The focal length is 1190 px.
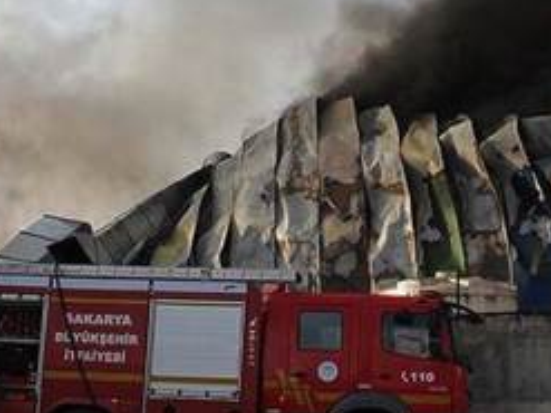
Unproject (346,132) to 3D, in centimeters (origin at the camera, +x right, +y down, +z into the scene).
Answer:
(167, -172, 2782)

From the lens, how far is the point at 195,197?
91.2ft

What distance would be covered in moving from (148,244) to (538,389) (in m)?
11.9

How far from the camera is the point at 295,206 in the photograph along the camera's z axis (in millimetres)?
26615

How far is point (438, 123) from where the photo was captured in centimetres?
2845

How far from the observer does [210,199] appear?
27.9m

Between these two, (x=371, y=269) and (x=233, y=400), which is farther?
(x=371, y=269)

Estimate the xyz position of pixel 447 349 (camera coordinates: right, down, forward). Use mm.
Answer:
(2255, 1875, 15620)

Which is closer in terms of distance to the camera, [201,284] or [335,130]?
[201,284]

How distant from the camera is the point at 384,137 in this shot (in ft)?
90.3

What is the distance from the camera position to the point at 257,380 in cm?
1576

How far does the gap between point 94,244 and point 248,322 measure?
1000cm

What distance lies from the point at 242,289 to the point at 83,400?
2.53 m

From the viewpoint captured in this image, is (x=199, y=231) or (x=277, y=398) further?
(x=199, y=231)

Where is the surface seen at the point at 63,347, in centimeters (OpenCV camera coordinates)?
(-280, 186, 1628)

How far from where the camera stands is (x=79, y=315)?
1633 centimetres

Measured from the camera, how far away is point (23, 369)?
646 inches

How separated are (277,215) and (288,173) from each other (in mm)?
1076

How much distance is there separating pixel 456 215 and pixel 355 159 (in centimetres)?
274

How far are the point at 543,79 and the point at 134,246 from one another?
472 inches

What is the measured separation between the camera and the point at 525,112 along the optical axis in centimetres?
3011
